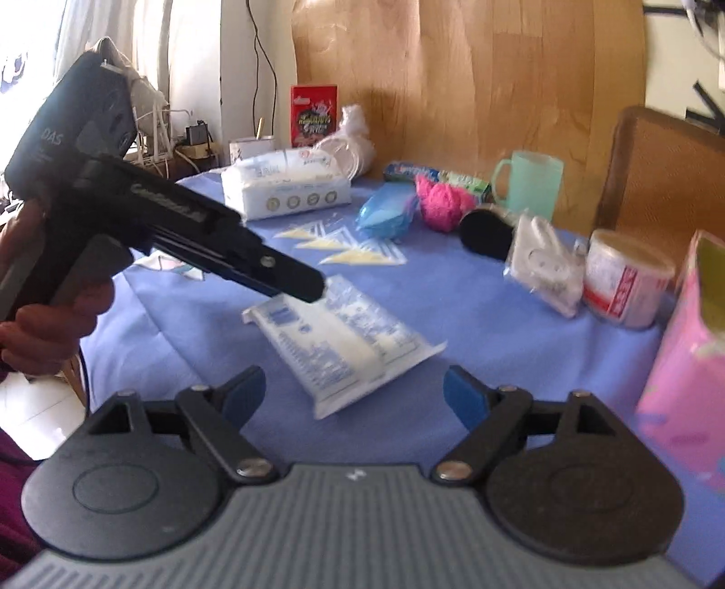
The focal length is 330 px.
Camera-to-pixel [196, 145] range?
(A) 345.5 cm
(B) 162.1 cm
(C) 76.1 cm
(C)
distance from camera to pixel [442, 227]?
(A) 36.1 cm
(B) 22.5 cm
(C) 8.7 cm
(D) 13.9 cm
(A)
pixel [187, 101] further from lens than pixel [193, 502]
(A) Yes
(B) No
(A)
